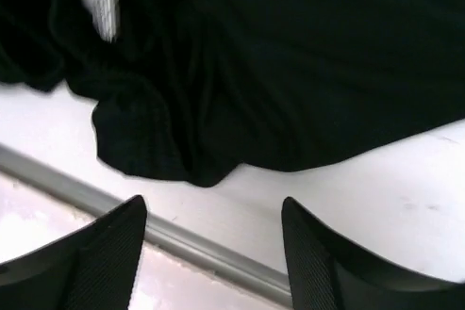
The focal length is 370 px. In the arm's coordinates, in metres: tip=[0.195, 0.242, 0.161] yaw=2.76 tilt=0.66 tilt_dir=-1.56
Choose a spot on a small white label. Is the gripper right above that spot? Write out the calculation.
Small white label: at (99, 7)
Going straight down, the gripper lands at: (274, 135)
Gap right in the picture ~ -0.131 m
Gap up in the picture ~ 0.092 m
Picture right, in the arm's axes = (cos(yaw), sin(yaw)) = (cos(2.76), sin(2.76)) = (-0.928, 0.372)
Picture up, in the arm's axes = (-sin(yaw), cos(yaw)) = (-0.372, -0.928)
Move = gap right * picture right + gap up * picture up = -0.131 * (-0.928, 0.372) + 0.092 * (-0.372, -0.928) = (0.087, -0.134) m
Goal = tip + move = (0.195, 0.242) + (0.087, -0.134) = (0.282, 0.108) m
Distance to move = sqrt(0.087**2 + (-0.134)**2) = 0.160 m
Lined up (within 0.02 m)? 0.160 >= 0.02, so no
